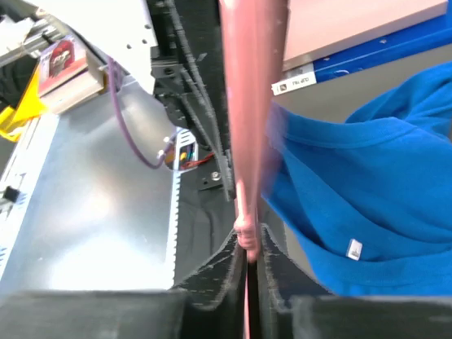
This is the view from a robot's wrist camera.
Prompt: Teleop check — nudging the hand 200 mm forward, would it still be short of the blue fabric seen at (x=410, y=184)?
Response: No.

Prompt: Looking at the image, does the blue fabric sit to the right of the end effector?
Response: Yes.

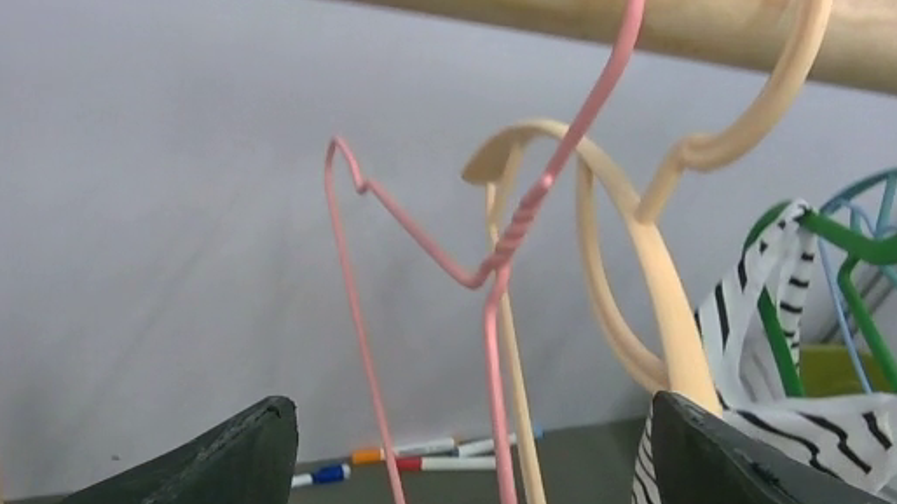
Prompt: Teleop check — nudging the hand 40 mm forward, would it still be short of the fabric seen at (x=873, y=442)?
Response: Yes.

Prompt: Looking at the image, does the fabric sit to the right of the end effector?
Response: Yes.

